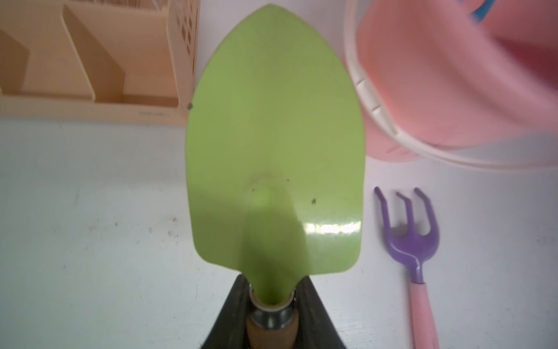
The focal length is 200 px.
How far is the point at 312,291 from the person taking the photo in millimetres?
66

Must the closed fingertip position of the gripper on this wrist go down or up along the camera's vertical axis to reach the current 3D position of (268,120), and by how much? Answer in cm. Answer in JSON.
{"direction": "up", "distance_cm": 7.1}

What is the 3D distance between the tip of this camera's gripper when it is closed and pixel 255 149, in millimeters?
62

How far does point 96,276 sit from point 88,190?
89 mm

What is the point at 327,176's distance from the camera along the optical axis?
0.275ft

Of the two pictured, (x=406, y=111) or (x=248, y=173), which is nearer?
(x=248, y=173)

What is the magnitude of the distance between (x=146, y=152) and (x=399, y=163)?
34.2 cm

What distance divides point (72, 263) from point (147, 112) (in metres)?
0.171

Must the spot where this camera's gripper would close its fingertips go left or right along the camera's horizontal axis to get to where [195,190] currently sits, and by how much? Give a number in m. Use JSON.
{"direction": "left", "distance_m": 0.033}

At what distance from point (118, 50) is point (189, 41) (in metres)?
0.075

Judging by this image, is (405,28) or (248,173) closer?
(248,173)

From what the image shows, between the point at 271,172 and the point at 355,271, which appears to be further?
the point at 355,271

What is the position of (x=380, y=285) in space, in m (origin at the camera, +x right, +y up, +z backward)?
(0.136, -0.137, -0.253)

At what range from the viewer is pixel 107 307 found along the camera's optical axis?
8.12 inches

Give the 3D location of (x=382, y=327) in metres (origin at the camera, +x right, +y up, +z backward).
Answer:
(0.134, -0.181, -0.244)

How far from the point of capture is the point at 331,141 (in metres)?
0.084

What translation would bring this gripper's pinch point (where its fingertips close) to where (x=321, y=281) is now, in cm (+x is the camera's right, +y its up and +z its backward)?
(5.7, -7.7, -14.8)

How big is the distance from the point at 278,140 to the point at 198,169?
34 millimetres

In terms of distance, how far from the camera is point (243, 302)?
6.4 cm

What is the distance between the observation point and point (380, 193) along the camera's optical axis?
266mm

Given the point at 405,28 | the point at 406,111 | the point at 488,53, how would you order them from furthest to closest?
the point at 406,111 → the point at 405,28 → the point at 488,53

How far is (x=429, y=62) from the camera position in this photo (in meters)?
0.121

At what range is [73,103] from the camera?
0.192 metres

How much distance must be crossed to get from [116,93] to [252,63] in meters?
0.231

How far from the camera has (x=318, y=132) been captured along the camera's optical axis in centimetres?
8.4

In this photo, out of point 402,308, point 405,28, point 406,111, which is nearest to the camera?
point 405,28

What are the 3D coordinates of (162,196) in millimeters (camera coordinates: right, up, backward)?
(-134, -27, -233)
